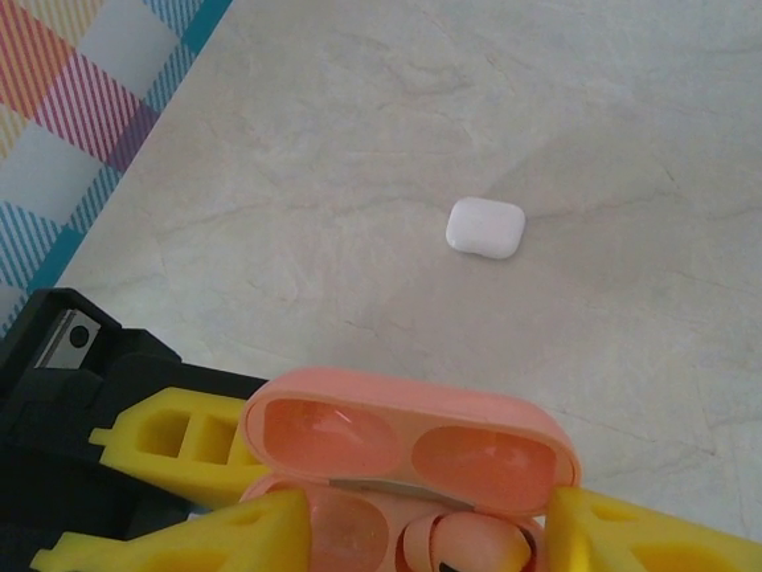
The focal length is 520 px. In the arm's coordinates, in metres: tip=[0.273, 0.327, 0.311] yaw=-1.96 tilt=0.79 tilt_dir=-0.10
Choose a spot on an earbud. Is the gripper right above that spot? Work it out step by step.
Earbud: pixel (471, 552)
Going straight down, the gripper lands at: (425, 515)
Gap right in the picture ≈ 0.009 m
Gap up in the picture ≈ -0.005 m
Picture right, in the arm's axes = (cos(yaw), sin(yaw)) = (cos(-1.96), sin(-1.96)) = (-0.379, -0.925)
Picture up, in the arm's axes = (-sin(yaw), cos(yaw)) = (0.925, -0.379)
Move = gap right × picture right + gap up × picture up = 0.009 × (-0.379, -0.925) + (-0.005) × (0.925, -0.379) = (-0.008, -0.006) m
Goal = tip + move = (0.273, 0.327) + (-0.008, -0.006) = (0.265, 0.321) m
Length of the move = √((-0.008)² + (-0.006)²) = 0.010 m
Lined up (within 0.02 m)? 0.010 < 0.02, so yes
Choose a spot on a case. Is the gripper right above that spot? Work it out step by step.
Case: pixel (384, 453)
Going straight down, the gripper lands at: (425, 515)
Gap right in the picture ≈ -0.007 m
Gap up in the picture ≈ 0.011 m
Picture right, in the arm's axes = (cos(yaw), sin(yaw)) = (cos(-1.96), sin(-1.96)) = (-0.379, -0.925)
Picture up, in the arm's axes = (-sin(yaw), cos(yaw)) = (0.925, -0.379)
Move = gap right × picture right + gap up × picture up = -0.007 × (-0.379, -0.925) + 0.011 × (0.925, -0.379) = (0.013, 0.002) m
Goal = tip + move = (0.273, 0.327) + (0.013, 0.002) = (0.286, 0.329) m
Length of the move = √(0.013² + 0.002²) = 0.013 m
Lined up (within 0.02 m)? 0.013 < 0.02, so yes
